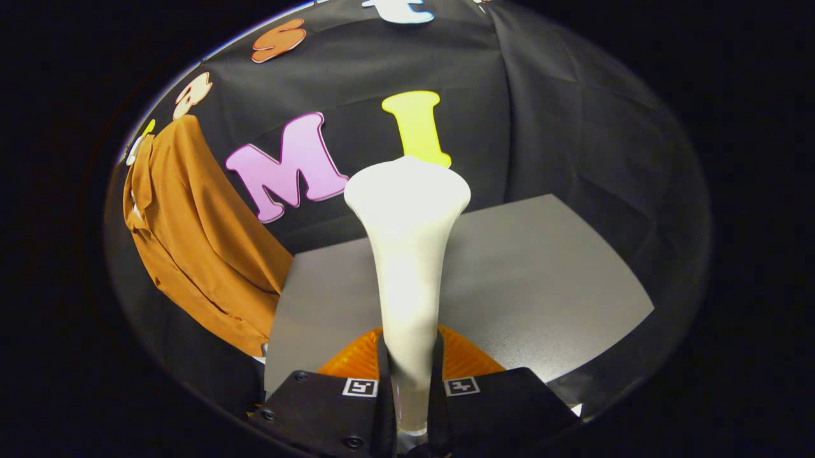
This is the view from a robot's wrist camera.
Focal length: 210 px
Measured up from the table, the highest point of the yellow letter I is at 22.7 centimetres.
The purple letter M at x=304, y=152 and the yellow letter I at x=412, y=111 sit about 34.2 centimetres from each other.
